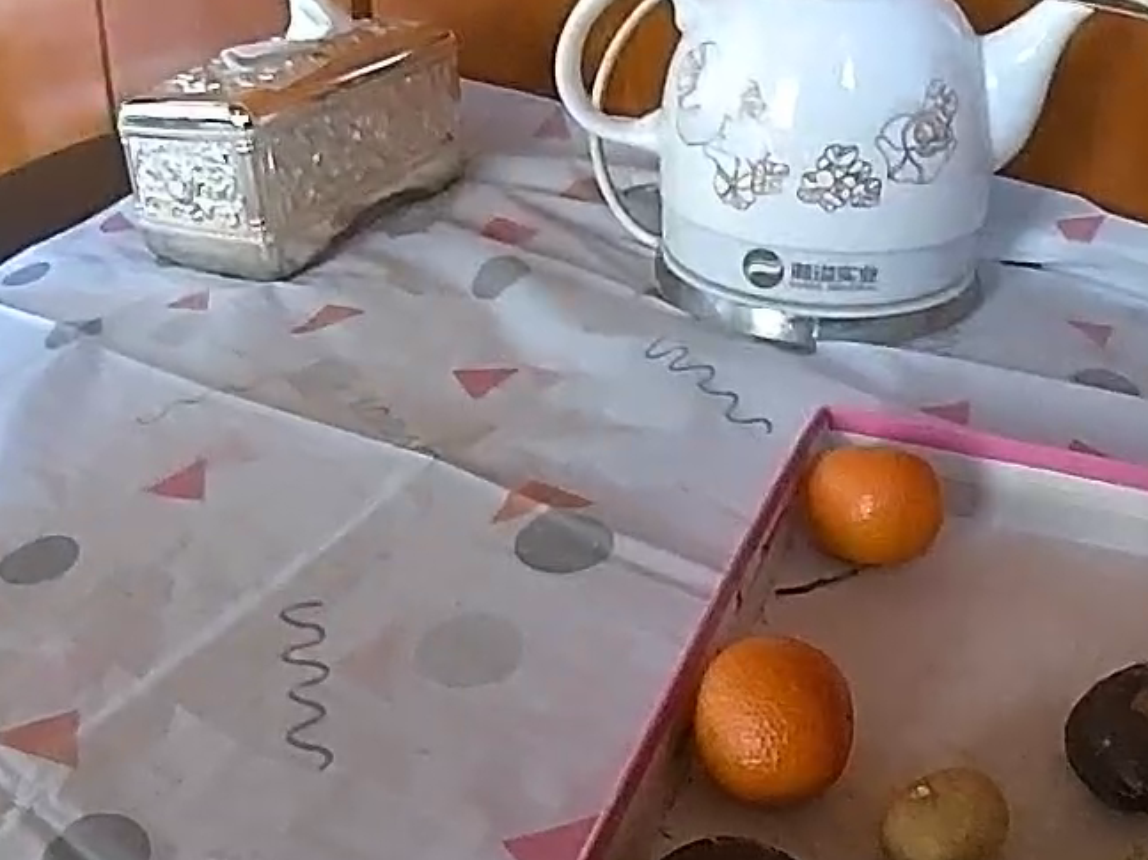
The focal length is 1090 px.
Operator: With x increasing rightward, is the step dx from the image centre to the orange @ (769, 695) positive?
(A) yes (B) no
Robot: (A)
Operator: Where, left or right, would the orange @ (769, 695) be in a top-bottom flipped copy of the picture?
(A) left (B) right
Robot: (B)
